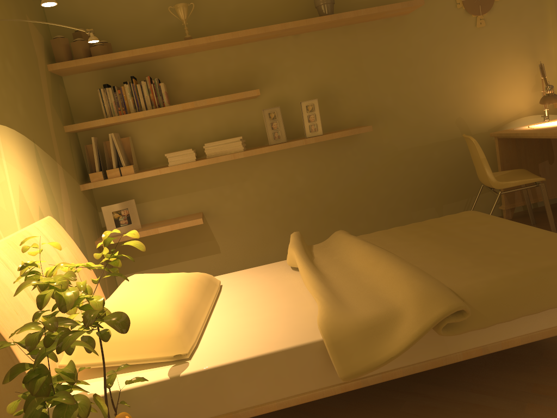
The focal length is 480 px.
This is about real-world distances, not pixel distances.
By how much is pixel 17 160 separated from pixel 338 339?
1.75 meters

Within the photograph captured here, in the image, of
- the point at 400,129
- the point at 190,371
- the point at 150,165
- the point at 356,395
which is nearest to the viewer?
the point at 190,371

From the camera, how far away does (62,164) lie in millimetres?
2991

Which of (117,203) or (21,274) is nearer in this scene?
(21,274)

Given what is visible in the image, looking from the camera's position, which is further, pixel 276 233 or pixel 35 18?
pixel 276 233

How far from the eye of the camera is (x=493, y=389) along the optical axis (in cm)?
182

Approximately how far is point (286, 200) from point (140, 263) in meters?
1.23

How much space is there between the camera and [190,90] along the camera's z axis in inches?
140

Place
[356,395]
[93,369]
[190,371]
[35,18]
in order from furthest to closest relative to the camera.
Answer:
1. [35,18]
2. [356,395]
3. [93,369]
4. [190,371]

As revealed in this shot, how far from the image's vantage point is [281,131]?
354 cm

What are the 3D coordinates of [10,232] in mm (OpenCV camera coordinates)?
(-1152, 102, 2070)

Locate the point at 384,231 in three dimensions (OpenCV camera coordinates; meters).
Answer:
(0.59, 0.13, 2.69)

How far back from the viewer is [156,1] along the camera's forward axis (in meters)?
3.44

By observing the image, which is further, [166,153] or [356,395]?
[166,153]

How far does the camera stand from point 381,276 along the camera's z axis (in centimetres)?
193

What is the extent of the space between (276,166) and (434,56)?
1.51 meters

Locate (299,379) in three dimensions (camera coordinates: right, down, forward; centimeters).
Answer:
(7, 58, 165)

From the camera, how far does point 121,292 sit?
2.04m

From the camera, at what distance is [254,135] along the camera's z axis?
3.68 m

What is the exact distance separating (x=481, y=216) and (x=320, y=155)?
1.48m

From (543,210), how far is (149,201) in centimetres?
318

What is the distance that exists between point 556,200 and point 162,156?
10.8 ft

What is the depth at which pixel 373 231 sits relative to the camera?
3.93 meters
